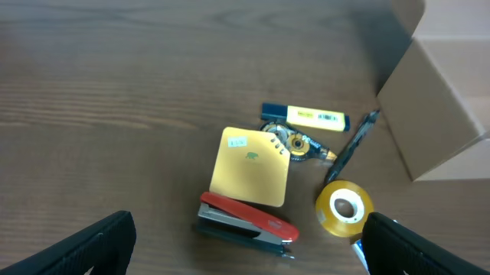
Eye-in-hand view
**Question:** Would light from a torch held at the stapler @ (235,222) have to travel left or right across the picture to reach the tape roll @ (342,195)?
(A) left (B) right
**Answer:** B

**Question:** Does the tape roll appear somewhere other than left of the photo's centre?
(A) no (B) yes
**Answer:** B

